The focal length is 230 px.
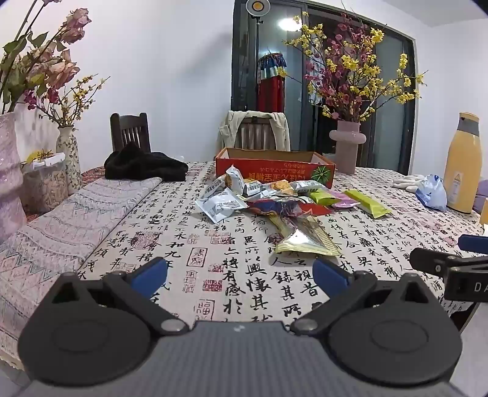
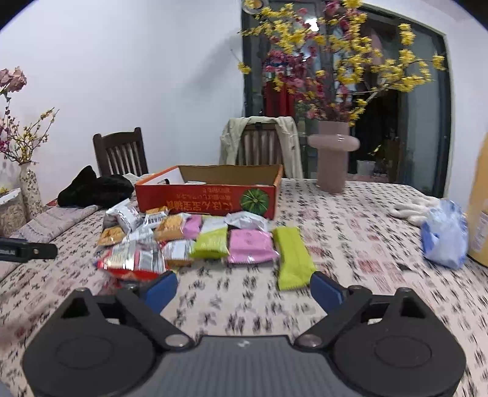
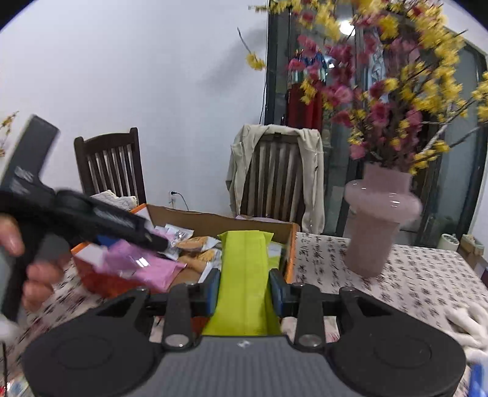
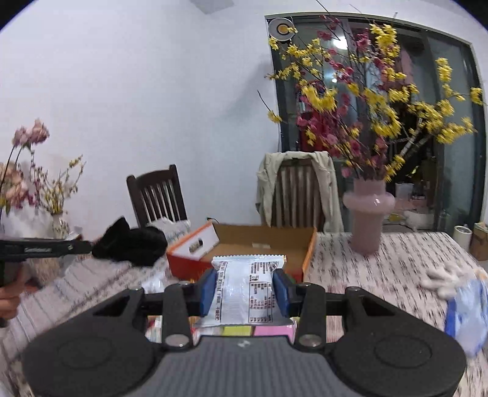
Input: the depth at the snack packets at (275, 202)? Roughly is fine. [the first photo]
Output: 376 mm
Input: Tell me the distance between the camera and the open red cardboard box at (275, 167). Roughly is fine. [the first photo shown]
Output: 591 mm
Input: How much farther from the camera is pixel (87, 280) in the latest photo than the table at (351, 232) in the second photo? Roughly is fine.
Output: 126 mm
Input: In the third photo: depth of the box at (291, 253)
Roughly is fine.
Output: 315 mm
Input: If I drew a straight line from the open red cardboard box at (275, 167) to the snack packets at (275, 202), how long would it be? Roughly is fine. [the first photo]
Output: 236 mm
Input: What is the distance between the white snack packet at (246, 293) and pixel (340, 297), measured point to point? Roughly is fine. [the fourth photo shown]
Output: 54 mm
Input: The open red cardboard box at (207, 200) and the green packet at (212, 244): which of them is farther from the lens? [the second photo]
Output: the open red cardboard box
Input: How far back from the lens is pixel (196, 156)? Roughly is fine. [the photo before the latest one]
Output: 1750 mm
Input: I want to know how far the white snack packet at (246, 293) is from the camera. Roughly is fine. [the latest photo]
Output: 124 mm
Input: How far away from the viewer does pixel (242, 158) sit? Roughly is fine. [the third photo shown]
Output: 1200 mm
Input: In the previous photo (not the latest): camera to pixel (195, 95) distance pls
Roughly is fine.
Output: 1544 mm
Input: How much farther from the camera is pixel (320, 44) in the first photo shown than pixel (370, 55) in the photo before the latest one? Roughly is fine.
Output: 473 mm
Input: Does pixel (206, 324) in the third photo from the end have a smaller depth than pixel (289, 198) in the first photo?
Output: yes
